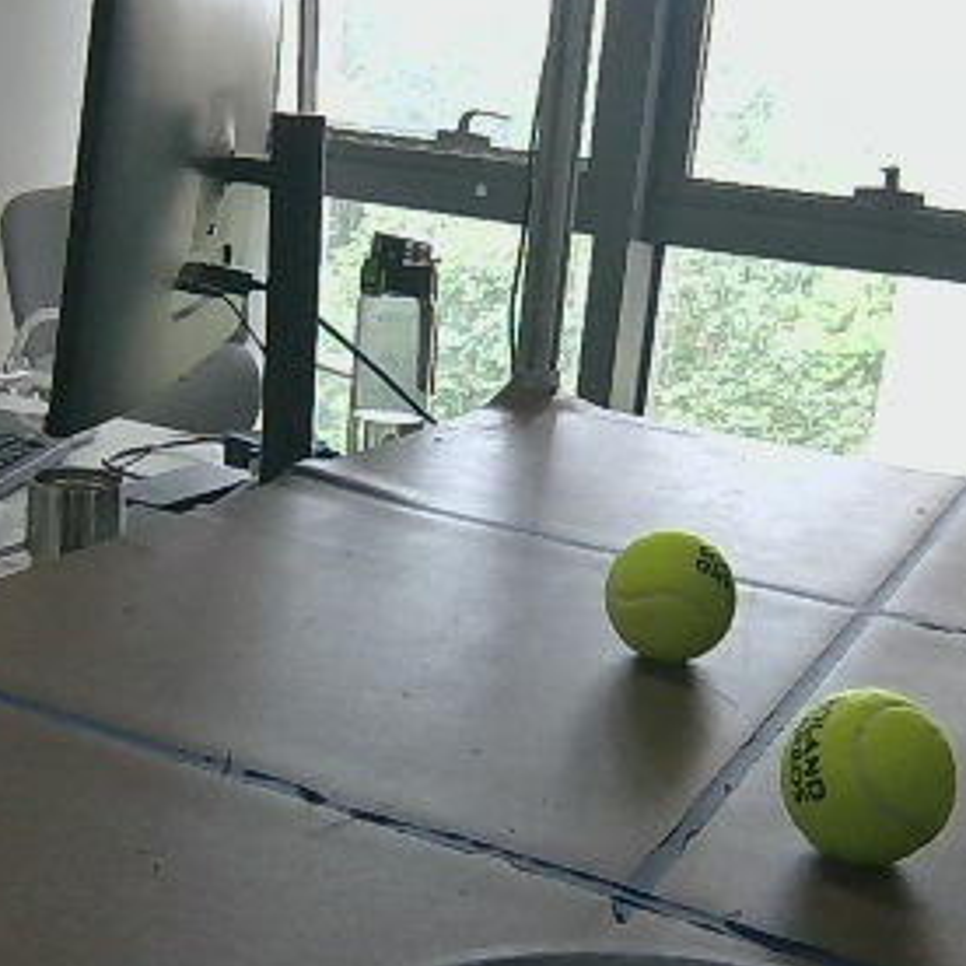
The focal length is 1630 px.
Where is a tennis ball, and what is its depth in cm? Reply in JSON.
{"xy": [862, 754], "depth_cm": 61.3}
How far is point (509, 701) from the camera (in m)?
0.764
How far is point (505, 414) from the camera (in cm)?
138.3
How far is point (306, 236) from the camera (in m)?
1.216
